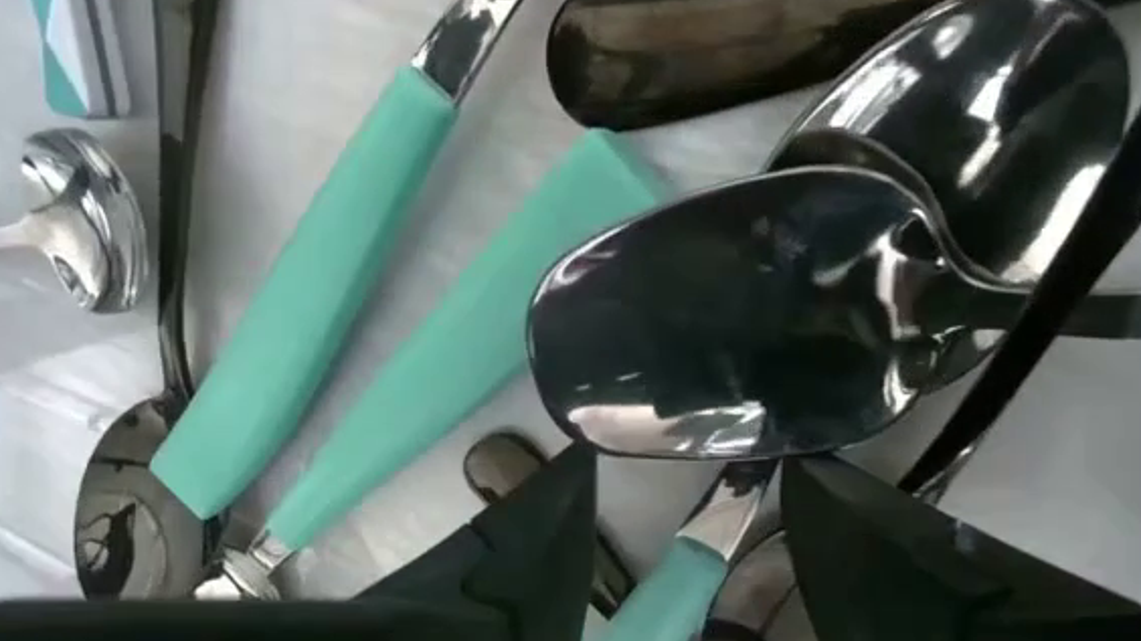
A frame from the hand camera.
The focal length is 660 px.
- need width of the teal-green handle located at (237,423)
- 1.5 centimetres
